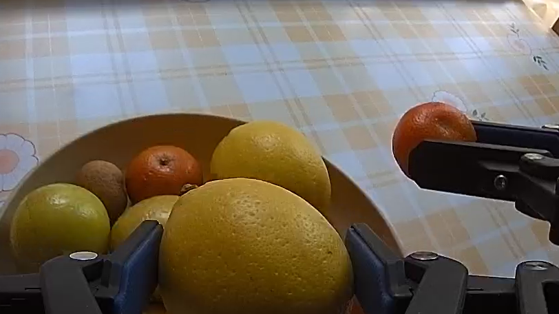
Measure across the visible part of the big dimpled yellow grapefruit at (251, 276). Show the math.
Actual span ≈ 4.7 cm
Edges: (158, 276), (352, 276)
Span in the image = 352 - 158 = 194 px
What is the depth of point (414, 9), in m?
0.464
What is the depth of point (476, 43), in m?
0.453
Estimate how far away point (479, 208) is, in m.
0.311
